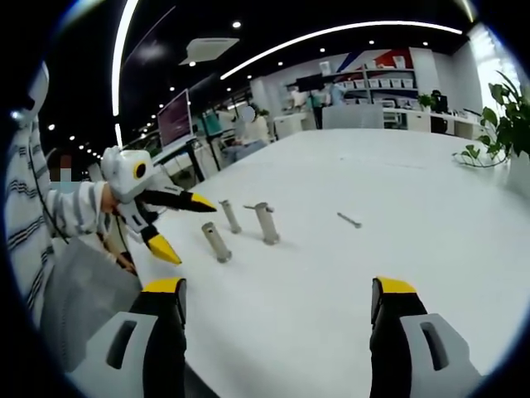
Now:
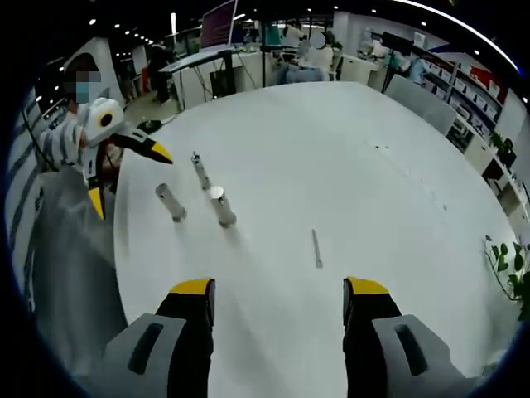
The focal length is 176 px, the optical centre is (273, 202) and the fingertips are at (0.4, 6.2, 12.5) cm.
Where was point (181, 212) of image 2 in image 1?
[227, 253]
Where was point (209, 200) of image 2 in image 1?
[246, 235]
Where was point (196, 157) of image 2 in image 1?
[224, 202]
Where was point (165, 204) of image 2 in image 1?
[211, 242]
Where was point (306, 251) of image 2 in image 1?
[344, 224]
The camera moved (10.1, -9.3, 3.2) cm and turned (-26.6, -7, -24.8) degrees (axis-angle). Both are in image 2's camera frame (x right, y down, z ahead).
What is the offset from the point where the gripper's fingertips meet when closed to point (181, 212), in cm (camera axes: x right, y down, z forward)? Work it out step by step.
Same point in image 1: (227, 253)
Lens distortion: too large to triangulate
Depth by eye ≈ 23.8 cm
Right of the camera ≈ -13.8 cm
Down from the camera ≈ 1.5 cm
From the fingertips = (right, down, depth) - fingertips = (-13.8, 1.5, 23.8) - (0.4, 6.2, 12.5) = (-14.2, -4.7, 11.3) cm
Between the fingers? no
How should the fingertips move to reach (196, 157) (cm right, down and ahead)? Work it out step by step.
Same point in image 1: (224, 202)
Lens distortion: too large to triangulate
Depth by eye ≈ 23.0 cm
Right of the camera ≈ -11.1 cm
Down from the camera ≈ -6.6 cm
From the fingertips = (right, down, depth) - fingertips = (-11.1, -6.6, 23.0) - (0.4, 6.2, 12.5) = (-11.5, -12.8, 10.5) cm
Between the fingers? no
